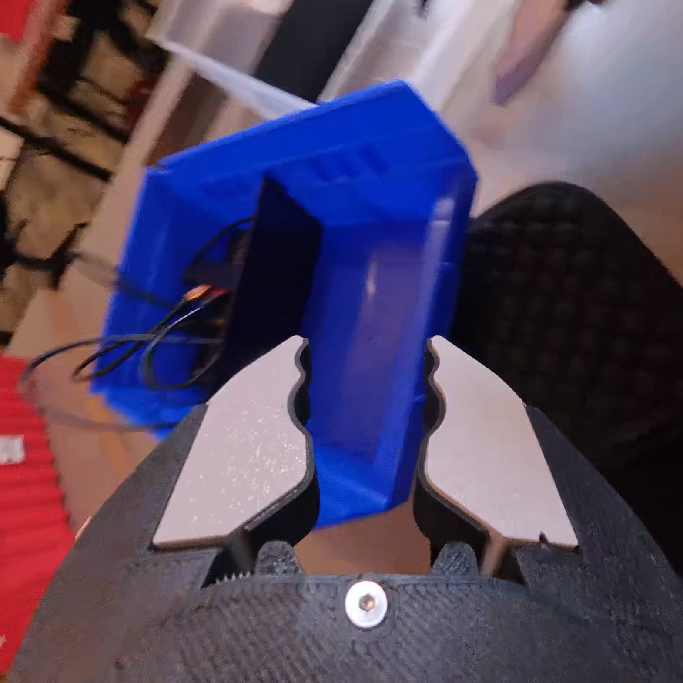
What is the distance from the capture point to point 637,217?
0.203 meters

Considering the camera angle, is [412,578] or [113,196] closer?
[412,578]

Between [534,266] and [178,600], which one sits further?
[534,266]

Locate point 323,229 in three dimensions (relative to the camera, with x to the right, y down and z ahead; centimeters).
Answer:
(-1.3, -10.0, 33.0)

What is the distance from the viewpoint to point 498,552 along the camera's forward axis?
0.058m

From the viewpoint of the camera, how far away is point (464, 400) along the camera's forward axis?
9.1 centimetres

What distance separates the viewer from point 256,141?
0.811 ft

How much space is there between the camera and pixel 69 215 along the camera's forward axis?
286.1 cm

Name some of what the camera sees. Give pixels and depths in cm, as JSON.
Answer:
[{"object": "red packaging", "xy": [0, 490], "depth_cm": 44.7}]

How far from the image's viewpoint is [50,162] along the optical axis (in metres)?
3.299

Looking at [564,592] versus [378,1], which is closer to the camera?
[564,592]

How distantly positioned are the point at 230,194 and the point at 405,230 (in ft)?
0.530

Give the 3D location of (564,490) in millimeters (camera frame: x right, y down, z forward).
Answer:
(46, 30, 66)

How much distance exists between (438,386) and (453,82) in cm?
30.8

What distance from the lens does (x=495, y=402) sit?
0.296 feet

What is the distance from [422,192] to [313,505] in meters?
0.222

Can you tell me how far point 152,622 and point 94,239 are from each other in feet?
2.406

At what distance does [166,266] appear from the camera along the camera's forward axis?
14.23 inches
